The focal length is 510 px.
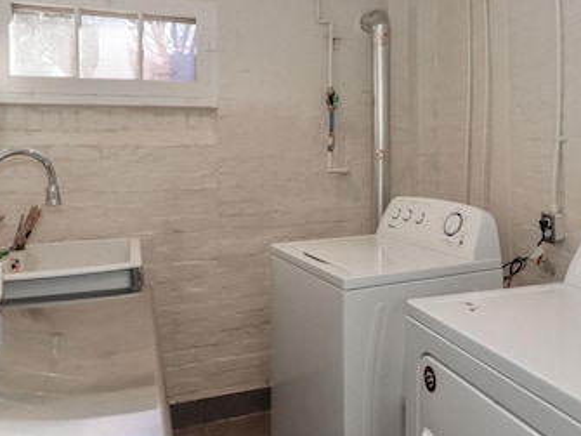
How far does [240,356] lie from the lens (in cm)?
275

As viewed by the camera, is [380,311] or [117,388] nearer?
[117,388]

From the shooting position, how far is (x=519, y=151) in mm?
2051

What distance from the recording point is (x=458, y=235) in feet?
6.04

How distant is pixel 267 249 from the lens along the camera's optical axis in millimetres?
2727

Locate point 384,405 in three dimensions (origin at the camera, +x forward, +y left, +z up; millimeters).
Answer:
(1729, -318, -607)

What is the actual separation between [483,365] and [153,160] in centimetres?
192

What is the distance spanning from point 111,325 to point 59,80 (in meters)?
1.40

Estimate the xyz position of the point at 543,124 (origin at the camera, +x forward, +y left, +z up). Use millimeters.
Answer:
(1910, -1020, 376)

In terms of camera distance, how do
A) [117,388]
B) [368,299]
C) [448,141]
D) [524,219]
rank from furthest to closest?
[448,141] > [524,219] > [368,299] > [117,388]

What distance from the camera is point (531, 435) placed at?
912 mm

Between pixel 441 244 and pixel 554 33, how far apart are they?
36.4 inches

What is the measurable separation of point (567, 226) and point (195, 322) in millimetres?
1791

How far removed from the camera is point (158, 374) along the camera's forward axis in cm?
113

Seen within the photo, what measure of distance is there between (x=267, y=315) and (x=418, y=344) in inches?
60.9

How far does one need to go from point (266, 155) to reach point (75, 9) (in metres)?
1.11

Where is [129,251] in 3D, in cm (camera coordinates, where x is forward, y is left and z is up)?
(228, 67, -13)

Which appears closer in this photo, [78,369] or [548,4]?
[78,369]

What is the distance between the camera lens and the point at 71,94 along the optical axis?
2.40 metres

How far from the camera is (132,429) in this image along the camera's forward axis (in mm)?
902

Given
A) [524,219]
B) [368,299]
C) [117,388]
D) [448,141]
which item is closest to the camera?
[117,388]

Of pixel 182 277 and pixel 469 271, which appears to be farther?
pixel 182 277

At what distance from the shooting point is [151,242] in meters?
2.58
